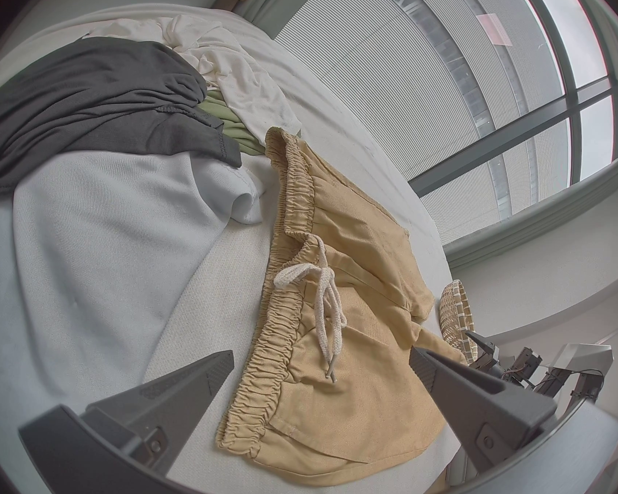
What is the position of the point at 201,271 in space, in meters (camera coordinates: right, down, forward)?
(-0.079, 0.017, 0.129)

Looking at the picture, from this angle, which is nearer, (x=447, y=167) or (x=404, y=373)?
(x=404, y=373)

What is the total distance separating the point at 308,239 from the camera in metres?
0.165

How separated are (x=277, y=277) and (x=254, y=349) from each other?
0.058 m

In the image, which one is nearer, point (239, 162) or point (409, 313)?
point (239, 162)

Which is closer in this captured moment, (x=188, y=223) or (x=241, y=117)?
(x=188, y=223)

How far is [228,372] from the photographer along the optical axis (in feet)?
0.280

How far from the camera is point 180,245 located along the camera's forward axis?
0.115 m

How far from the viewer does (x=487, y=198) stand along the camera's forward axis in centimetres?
113.6

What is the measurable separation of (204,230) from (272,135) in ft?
0.462

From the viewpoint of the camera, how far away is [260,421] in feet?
0.303

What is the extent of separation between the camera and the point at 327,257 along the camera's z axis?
0.593 ft

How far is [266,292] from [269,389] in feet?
0.249

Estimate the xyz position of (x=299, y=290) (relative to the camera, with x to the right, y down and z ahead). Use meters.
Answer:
(-0.008, 0.036, 0.154)

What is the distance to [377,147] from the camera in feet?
2.769

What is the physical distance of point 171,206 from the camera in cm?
11.4

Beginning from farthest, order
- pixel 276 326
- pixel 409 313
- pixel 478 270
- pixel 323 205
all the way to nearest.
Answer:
pixel 478 270 > pixel 409 313 > pixel 323 205 > pixel 276 326

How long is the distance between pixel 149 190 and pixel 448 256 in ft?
6.670

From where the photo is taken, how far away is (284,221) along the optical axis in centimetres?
18.2

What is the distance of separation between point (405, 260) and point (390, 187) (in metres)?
0.326

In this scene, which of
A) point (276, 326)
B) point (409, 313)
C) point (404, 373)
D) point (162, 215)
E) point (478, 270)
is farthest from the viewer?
point (478, 270)

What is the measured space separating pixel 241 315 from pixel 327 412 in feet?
0.377

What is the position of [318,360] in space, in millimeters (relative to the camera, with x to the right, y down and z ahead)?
(8, 96, 144)
